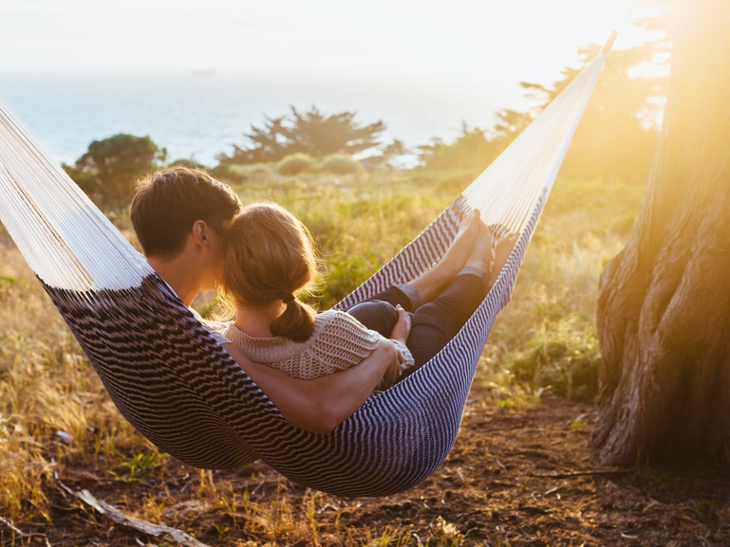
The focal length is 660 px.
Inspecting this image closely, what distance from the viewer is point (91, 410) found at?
2512 mm

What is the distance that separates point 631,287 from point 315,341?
4.00 ft

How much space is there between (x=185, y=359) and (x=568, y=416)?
172 centimetres

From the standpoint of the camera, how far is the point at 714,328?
1848 mm

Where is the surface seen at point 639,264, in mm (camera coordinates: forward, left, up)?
(2010, -832, 29)

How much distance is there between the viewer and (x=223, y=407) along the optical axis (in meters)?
1.12

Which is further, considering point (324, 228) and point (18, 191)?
point (324, 228)

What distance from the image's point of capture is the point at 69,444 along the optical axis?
2.29 metres

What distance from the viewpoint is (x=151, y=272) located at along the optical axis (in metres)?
1.05

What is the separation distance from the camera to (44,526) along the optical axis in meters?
1.82

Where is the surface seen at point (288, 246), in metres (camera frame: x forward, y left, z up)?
(1.16, 0.14, 0.05)

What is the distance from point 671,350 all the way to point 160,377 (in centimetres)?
142

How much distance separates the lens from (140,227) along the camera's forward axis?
132 cm

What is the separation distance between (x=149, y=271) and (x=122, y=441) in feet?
4.86

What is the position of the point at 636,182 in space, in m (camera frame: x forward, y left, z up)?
(8.63, -3.54, 1.19)

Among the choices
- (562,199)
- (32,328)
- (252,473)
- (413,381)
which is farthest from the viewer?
(562,199)

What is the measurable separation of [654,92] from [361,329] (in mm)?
10438

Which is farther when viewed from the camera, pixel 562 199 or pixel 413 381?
pixel 562 199

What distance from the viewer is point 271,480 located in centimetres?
209

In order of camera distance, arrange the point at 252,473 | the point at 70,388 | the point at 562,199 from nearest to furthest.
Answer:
1. the point at 252,473
2. the point at 70,388
3. the point at 562,199

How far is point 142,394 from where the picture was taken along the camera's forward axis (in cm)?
122

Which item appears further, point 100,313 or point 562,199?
point 562,199

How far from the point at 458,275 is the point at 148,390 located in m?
1.03
